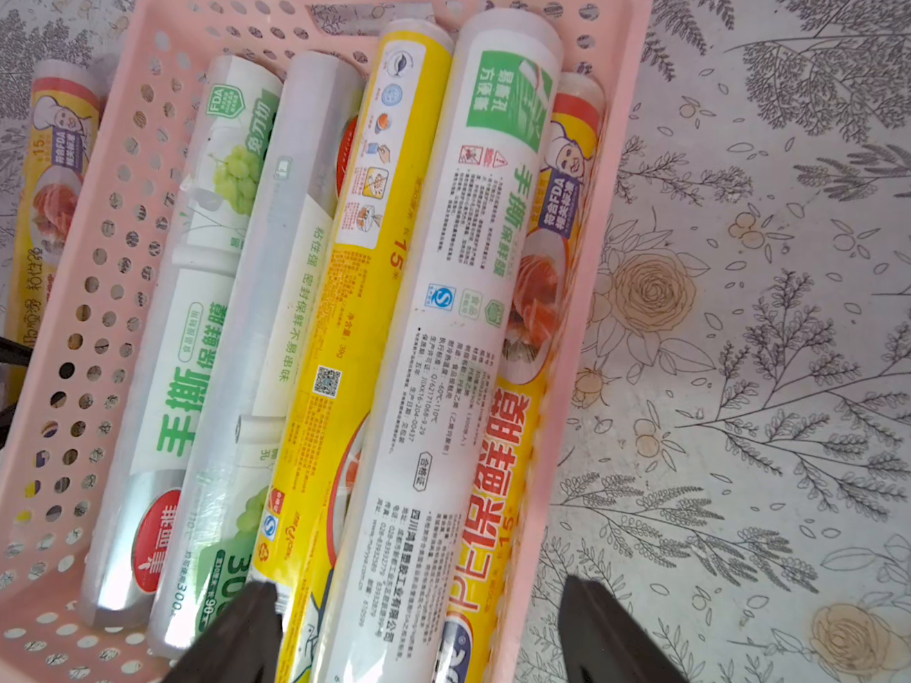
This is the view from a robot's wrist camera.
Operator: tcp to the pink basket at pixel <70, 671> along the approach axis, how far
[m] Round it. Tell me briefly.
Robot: 0.07 m.
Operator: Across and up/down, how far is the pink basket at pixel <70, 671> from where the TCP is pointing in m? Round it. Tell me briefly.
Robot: 0.16 m left and 0.14 m down, then it's aligned.
